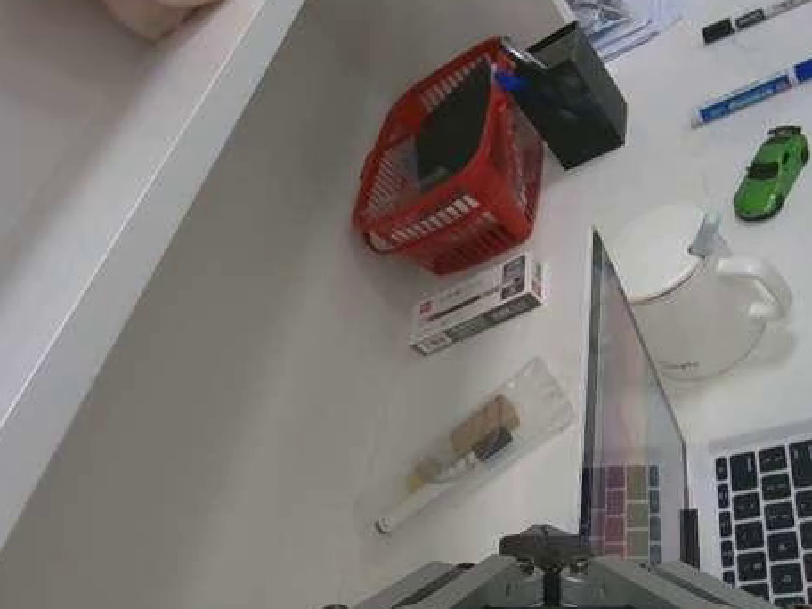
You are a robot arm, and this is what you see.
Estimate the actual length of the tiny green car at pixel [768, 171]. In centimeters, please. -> 8.4 cm.
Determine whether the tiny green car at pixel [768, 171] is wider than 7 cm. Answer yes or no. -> No.
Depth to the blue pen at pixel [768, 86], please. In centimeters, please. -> 62.3 cm.
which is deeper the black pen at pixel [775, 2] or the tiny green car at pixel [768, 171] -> The black pen.
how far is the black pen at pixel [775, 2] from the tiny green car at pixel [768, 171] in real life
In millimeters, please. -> 274 mm.
